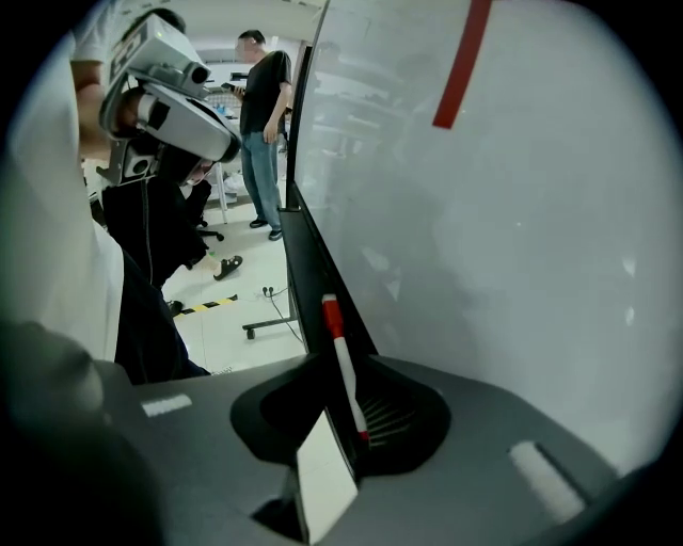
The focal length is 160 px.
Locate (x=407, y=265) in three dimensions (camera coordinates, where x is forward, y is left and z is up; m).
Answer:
(0.079, -0.033, 0.004)

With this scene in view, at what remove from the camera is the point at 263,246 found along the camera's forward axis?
1.210 meters

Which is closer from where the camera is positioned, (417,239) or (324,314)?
(417,239)

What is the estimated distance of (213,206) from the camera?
1.446m

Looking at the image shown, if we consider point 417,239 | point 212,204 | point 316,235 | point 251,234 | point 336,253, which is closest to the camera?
point 417,239

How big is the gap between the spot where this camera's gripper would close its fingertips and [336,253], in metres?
0.092

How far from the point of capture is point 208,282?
91.5 cm

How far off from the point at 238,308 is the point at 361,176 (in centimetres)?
101.2

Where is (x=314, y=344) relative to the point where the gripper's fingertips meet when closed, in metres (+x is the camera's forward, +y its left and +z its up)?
(0.023, 0.017, -0.009)

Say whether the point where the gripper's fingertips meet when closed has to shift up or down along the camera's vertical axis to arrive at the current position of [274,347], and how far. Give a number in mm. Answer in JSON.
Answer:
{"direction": "down", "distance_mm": 329}

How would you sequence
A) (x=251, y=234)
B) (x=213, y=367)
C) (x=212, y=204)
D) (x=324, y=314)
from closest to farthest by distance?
(x=324, y=314), (x=213, y=367), (x=251, y=234), (x=212, y=204)

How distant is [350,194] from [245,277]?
1.099m

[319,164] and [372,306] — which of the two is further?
[319,164]

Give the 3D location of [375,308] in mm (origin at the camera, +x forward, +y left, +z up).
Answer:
(110, -23, -25)

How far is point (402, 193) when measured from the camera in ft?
0.242

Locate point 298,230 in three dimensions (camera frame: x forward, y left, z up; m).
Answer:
(0.221, 0.063, 0.060)

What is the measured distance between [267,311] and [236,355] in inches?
11.51

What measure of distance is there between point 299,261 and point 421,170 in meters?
0.149

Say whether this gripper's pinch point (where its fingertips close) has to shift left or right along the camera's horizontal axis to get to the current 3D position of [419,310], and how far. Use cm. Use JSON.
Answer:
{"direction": "right", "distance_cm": 4.5}

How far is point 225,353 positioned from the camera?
0.670m

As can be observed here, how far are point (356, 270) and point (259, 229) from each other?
58.30 inches

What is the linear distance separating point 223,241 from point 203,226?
1.161ft

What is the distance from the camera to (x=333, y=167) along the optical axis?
0.470 feet

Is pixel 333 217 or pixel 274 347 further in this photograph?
pixel 274 347

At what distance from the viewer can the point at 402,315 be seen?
0.085 metres

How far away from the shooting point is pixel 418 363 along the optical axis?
0.075 m

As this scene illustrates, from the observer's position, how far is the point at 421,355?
74 millimetres
